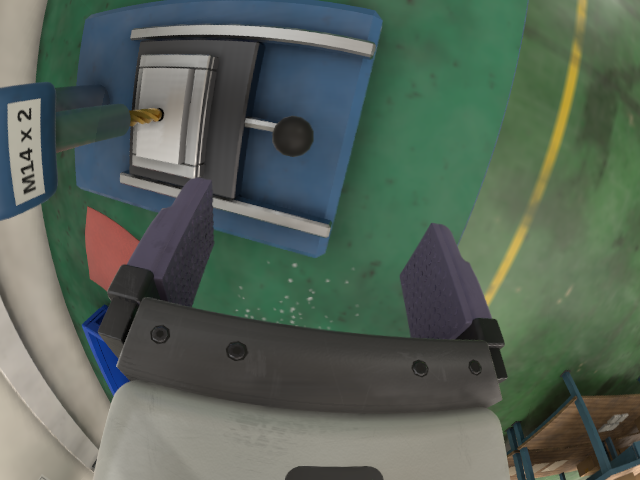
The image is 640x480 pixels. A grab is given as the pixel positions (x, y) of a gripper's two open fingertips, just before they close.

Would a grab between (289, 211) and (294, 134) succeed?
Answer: No

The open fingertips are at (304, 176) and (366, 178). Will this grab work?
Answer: No

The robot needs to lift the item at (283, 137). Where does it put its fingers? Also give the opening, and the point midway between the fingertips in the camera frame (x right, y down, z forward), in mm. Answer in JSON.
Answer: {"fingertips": [[269, 133], [331, 135]], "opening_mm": 48, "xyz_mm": [-15, -80, 212]}

